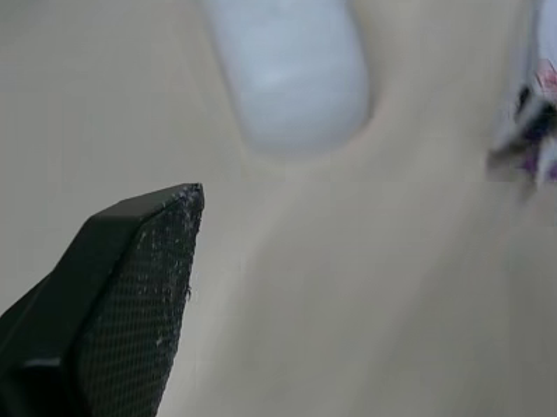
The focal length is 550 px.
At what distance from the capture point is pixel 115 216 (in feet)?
0.26

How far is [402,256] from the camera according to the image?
15.9cm

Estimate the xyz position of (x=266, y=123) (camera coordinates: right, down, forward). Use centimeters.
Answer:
(-0.3, -2.5, 16.2)

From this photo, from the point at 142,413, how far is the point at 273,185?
96mm

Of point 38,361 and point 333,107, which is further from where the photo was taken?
point 333,107

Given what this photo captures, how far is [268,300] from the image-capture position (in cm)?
15.5

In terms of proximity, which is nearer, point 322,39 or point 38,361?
point 38,361

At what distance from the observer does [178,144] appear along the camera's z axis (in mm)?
166

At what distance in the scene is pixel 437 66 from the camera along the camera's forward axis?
0.555 feet

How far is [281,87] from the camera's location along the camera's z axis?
0.537 feet

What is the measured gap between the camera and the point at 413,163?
165 millimetres

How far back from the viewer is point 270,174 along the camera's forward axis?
16.6cm

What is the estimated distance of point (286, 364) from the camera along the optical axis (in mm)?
148

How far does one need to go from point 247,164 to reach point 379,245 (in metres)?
0.05

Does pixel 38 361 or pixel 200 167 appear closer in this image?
pixel 38 361

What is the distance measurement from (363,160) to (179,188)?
7.9cm

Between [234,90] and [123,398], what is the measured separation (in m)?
0.11

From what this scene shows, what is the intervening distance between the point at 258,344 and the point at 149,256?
78 mm

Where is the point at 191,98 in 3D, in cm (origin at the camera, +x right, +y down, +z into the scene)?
(-2.6, -3.4, 16.9)

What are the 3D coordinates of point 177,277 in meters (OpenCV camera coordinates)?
(-0.016, 0.011, 0.091)

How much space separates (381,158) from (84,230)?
108 mm
